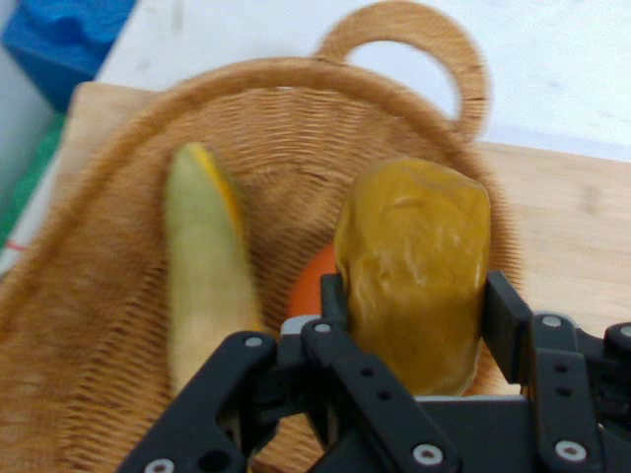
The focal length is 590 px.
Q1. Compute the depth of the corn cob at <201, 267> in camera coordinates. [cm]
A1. 34.2

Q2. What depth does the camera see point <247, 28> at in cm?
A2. 47.0

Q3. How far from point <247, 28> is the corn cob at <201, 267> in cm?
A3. 22.3

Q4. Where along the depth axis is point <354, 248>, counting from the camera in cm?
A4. 17.9

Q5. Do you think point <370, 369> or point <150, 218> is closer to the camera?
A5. point <370, 369>

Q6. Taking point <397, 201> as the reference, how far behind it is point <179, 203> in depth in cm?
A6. 17.5

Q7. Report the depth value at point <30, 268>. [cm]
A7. 31.9

